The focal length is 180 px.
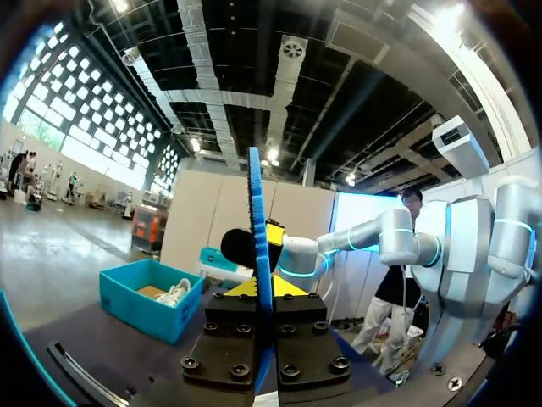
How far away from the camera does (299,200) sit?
7.824 ft

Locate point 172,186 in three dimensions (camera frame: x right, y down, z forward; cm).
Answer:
(-458.5, -97.7, 755.6)

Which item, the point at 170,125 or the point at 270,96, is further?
the point at 170,125

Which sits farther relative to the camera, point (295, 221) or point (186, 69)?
point (186, 69)

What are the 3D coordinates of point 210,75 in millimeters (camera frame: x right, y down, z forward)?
(-1629, -3662, 3760)

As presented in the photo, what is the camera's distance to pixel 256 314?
7.5 cm

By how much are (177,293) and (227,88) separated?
546.3cm

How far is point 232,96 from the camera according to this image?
4461mm

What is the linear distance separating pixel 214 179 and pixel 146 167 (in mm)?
6271

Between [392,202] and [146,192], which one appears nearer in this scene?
[392,202]

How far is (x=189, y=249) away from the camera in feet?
7.920

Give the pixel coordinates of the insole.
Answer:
[258,228]

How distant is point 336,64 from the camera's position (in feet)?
9.596

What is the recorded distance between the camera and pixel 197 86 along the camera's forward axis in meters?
4.299

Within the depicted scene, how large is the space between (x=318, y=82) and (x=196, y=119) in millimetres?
4838

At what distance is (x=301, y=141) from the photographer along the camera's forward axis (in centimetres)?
613.9

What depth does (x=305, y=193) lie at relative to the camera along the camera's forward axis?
238.9cm

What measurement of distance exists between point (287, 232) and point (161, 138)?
790.0 centimetres
